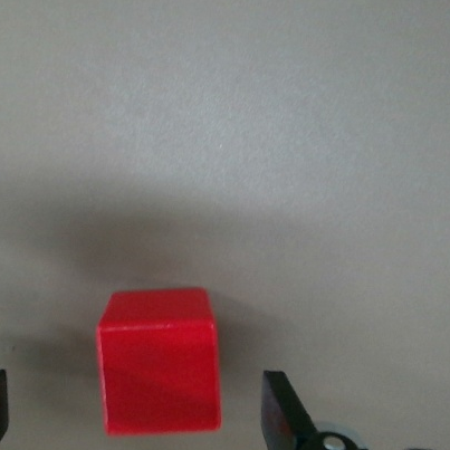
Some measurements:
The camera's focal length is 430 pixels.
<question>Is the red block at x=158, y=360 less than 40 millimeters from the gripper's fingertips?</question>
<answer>yep</answer>
